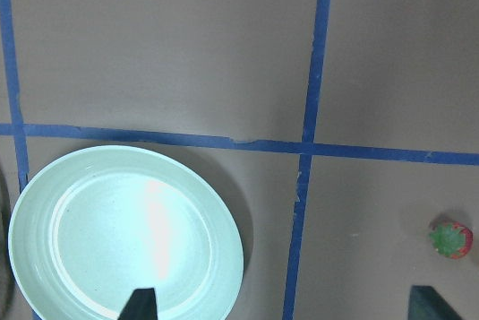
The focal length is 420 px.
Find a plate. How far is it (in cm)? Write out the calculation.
Location: (112, 220)
Edge pixels: (10, 227), (242, 270)
Apparent size = √((242 - 10)² + (270 - 227)²) = 236 px
Actual size ≈ 19.5 cm
Depth = focal length · actual size / apparent size = 420 · 19.5 / 236 = 34.7 cm
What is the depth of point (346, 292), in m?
0.382
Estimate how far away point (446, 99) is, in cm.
32.6
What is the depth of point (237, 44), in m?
0.318
